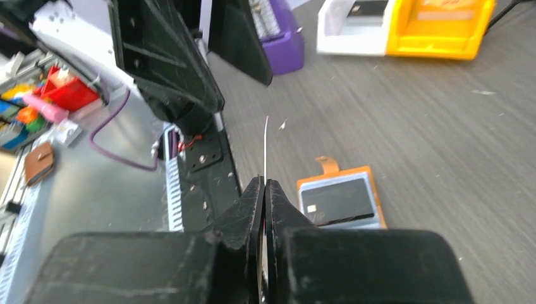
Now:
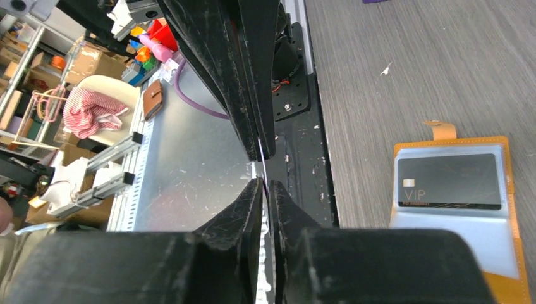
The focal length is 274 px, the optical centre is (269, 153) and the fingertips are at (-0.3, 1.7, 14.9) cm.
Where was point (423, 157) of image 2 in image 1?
[319, 187]
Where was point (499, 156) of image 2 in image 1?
[367, 179]
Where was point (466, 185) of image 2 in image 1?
[350, 203]
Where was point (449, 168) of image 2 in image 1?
[338, 193]
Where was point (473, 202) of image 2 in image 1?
[357, 214]
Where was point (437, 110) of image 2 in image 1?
[324, 153]
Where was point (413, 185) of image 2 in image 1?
[315, 209]
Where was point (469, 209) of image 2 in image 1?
[355, 221]
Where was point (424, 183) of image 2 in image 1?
[323, 206]
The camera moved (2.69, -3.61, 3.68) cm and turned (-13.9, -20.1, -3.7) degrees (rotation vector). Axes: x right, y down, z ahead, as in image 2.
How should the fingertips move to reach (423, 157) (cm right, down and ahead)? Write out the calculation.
Same point in image 1: (319, 187)
Lens distortion: small
With the camera's turn undone = (319, 187) rotated by (13.9, 20.1, 3.7) degrees = (430, 127)
Shift in y = 127 − 157 = -30 px
Pixels from centre = 127 − 153 = -26 px
Depth = (focal length × move down − pixels from centre × move ahead) / shift = (274 × (-3.61) − (-26) × 3.68) / (-30) = (-989.14 − (-95.68)) / (-30) = -893.46 / (-30) = 29.8 cm
Right of the camera ≈ 16.9 cm
Down from the camera ≈ 0.5 cm
From the fingertips = (right, down, depth) − fingertips = (16.9, 0.5, 29.8) − (-0.3, 1.7, 14.9) = (17.2, -1.2, 14.9) cm
If I closed now, would that point be between the fingertips? no
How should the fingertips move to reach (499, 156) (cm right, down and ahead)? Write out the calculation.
Same point in image 1: (367, 179)
Lens distortion: small
With the camera's turn undone = (367, 179) rotated by (13.9, 20.1, 3.7) degrees = (498, 121)
Shift in y = 121 − 156 = -35 px
Pixels from centre = 121 − 153 = -32 px
Depth = (focal length × move down − pixels from centre × move ahead) / shift = (274 × (-3.61) − (-32) × 3.68) / (-35) = (-989.14 − (-117.76)) / (-35) = -871.38 / (-35) = 24.9 cm
Right of the camera ≈ 21.2 cm
Down from the camera ≈ 0.3 cm
From the fingertips = (right, down, depth) − fingertips = (21.2, 0.3, 24.9) − (-0.3, 1.7, 14.9) = (21.5, -1.4, 10.0) cm
If I closed now, would that point be between the fingertips? no
